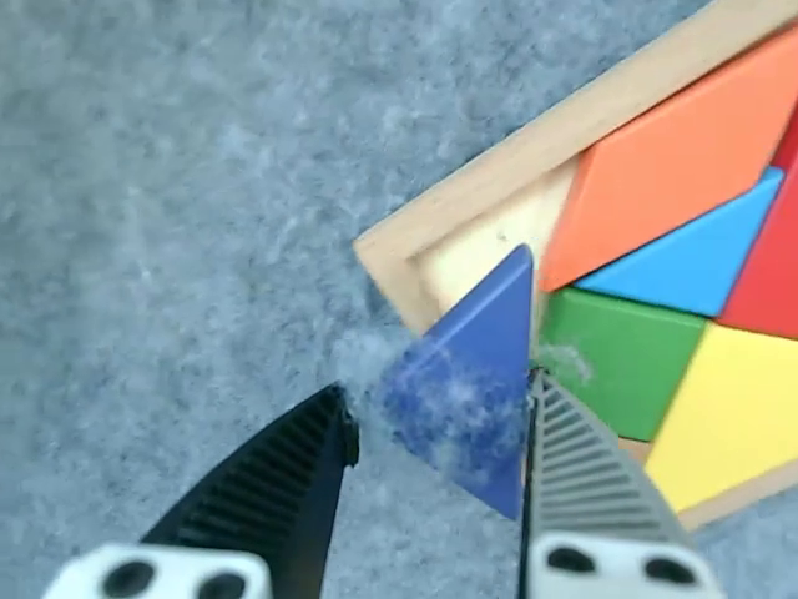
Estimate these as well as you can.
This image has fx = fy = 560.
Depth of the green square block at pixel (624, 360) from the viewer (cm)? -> 13.3 centimeters or so.
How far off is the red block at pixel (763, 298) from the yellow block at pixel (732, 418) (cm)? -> It's about 3.3 centimeters.
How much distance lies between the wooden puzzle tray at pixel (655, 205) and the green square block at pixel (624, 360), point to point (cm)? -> I'd say 3.7 centimeters.
